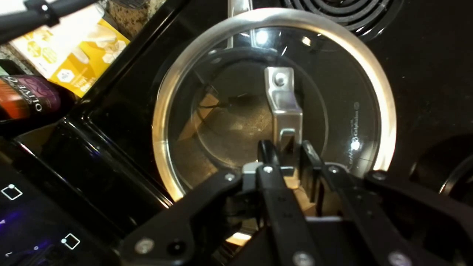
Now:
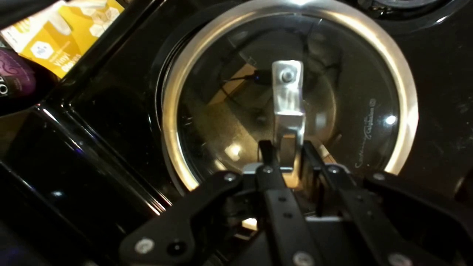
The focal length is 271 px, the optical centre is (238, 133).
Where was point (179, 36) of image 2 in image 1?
[173, 60]
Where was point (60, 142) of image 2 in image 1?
[81, 147]
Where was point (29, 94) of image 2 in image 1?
[56, 110]
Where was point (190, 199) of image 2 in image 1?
on the gripper
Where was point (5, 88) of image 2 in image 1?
[40, 107]
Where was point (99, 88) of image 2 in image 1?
[111, 103]
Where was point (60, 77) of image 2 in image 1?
[79, 96]
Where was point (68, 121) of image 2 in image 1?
[88, 130]
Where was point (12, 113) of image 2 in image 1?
[45, 126]
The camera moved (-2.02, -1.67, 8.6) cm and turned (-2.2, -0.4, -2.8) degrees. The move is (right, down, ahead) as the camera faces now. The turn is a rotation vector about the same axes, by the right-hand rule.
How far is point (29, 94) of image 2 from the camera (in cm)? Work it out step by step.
Same point in image 1: (56, 110)
Lens distortion: small
With the camera's turn undone = (56, 110) rotated by (2.2, 0.4, 2.8) degrees = (59, 91)
Parallax in x = 59 − 29 = 30 px
Pixels from centre = 59 − 238 = -179 px
Depth = (focal length × move right − pixels from centre × move ahead) / parallax = (271 × (-2.02) − (-179) × 8.6) / 30 = (-547.42 − (-1539.4)) / 30 = 991.98 / 30 = 33.1 cm
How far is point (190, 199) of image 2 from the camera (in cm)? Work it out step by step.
Same point in image 1: it moves with the camera, so can't triangulate
Estimated depth ≈ 10.6 cm
